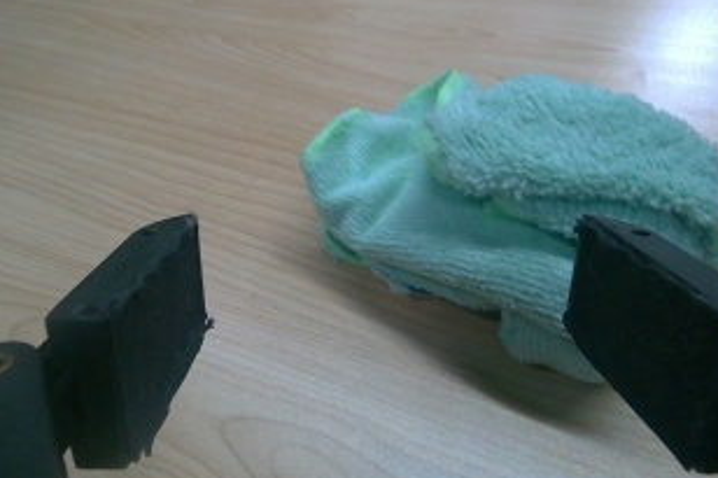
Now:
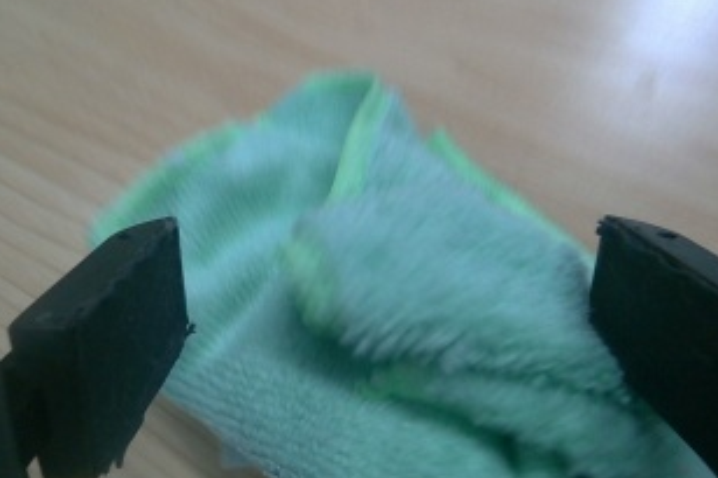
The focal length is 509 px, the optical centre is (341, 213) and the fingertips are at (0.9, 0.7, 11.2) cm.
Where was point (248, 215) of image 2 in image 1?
[387, 152]
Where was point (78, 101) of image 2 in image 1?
[233, 123]
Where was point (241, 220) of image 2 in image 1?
[384, 154]
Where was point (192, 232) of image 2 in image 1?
[355, 158]
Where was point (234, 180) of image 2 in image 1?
[379, 128]
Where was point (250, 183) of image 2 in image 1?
[389, 131]
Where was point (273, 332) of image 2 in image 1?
[417, 205]
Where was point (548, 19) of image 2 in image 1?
[559, 44]
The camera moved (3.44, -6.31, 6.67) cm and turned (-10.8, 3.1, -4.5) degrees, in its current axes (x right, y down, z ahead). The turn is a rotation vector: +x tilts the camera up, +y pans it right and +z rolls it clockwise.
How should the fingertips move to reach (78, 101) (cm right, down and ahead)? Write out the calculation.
Match in image 1: (233, 123)
Lens distortion: small
Without the rotation = (233, 123) rotated by (10.8, -3.1, 4.5) degrees = (209, 7)
Shift in x = 209 - 78 = 131 px
Pixels from centre = 209 - 341 = -132 px
Depth = (focal length · move right - pixels from centre · move ahead) / shift = (509 · 3.44 - (-132) · 6.67) / 131 = (1750.96 - (-880.44)) / 131 = 2631.4 / 131 = 20.1 cm
Right of the camera = (x - centre x) · depth / focal length = (78 - 341) · 20.1 / 509 = -10.4 cm
Down from the camera = (y - centre y) · depth / focal length = (101 - 213) · 20.1 / 509 = -4.4 cm
From the fingertips = (right, down, depth) - fingertips = (-10.4, -4.4, 20.1) - (0.9, 0.7, 11.2) = (-11.3, -5.1, 8.9) cm
Would the fingertips close on that exact spot? no
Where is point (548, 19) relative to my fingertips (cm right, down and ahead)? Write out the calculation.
Match in image 1: (559, 44)
Lens distortion: small
Without the rotation = (559, 44) rotated by (10.8, -3.1, 4.5) degrees = (560, -47)
Shift in y = -47 - 19 = -66 px
Pixels from centre = -47 - 213 = -260 px
Depth = (focal length · move down - pixels from centre · move ahead) / shift = (509 · (-6.31) - (-260) · 6.67) / (-66) = (-3211.79 - (-1734.2)) / (-66) = -1477.59 / (-66) = 22.4 cm
Right of the camera = (x - centre x) · depth / focal length = (548 - 341) · 22.4 / 509 = 9.1 cm
Down from the camera = (y - centre y) · depth / focal length = (19 - 213) · 22.4 / 509 = -8.5 cm
From the fingertips = (right, down, depth) - fingertips = (9.1, -8.5, 22.4) - (0.9, 0.7, 11.2) = (8.2, -9.2, 11.2) cm
Would the fingertips close on that exact spot? no
